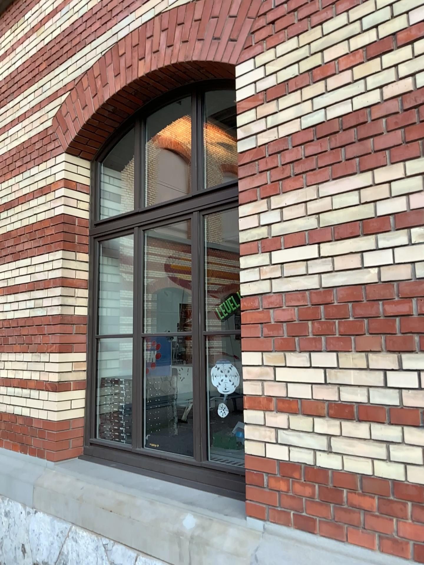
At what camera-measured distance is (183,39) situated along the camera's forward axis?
2.90 m

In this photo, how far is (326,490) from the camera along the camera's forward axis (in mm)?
1984

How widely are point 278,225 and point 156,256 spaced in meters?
2.78

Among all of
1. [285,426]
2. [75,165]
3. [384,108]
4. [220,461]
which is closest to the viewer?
[384,108]

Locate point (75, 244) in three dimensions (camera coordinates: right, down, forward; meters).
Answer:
(-1.06, -0.25, 3.66)

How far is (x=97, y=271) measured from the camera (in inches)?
149

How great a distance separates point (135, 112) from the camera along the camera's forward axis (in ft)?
11.2

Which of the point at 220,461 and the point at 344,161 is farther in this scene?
the point at 220,461

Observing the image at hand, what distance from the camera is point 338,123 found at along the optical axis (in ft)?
6.98

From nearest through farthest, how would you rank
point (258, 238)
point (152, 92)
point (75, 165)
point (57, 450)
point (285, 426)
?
point (285, 426)
point (258, 238)
point (152, 92)
point (57, 450)
point (75, 165)

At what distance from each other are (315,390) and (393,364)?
37 centimetres

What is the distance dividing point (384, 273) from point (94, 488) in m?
2.22

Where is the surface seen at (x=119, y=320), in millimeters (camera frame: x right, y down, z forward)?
(-786, 374, 4004)

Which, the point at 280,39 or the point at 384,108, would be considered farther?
the point at 280,39

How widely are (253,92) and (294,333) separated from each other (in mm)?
1279

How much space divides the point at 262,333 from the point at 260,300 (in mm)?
163

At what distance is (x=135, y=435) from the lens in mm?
3375

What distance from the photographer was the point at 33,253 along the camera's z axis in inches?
153

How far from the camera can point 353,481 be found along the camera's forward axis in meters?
1.91

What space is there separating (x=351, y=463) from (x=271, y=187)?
1.31 metres

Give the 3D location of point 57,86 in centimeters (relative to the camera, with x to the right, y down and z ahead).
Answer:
(-127, -157, 386)

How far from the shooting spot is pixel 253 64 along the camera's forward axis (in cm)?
248

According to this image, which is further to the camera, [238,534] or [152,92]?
[152,92]
